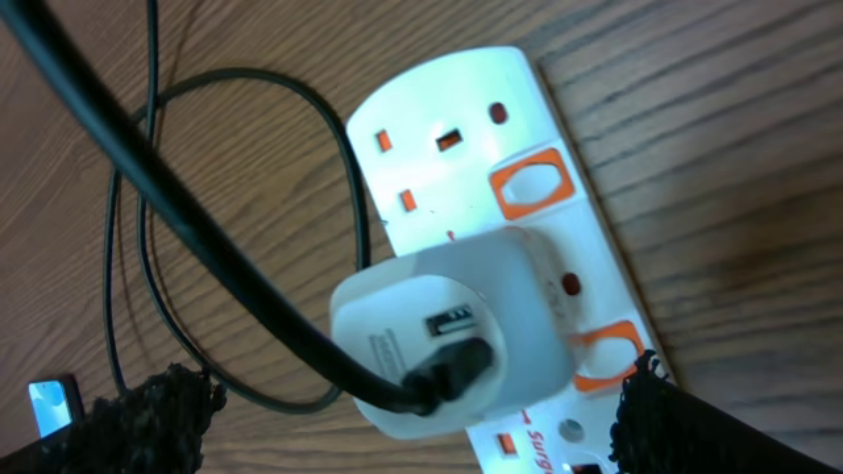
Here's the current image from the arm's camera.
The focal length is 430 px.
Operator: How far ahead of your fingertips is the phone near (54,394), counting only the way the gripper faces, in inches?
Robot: Close to 7.4 in.
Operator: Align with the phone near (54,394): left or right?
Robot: left
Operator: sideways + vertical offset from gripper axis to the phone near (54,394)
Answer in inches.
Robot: It's 11.8 in to the left and 7.6 in down.
